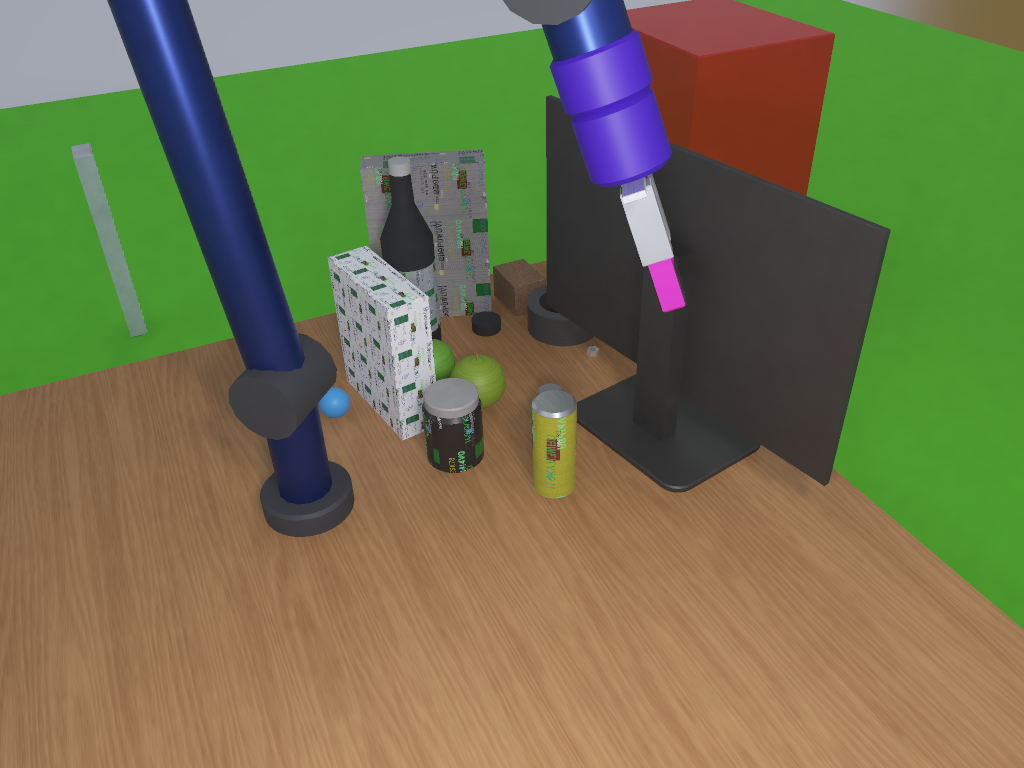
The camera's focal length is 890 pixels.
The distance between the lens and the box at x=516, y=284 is 1.43 m.
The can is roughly 0.05 m across.
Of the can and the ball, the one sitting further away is the ball.
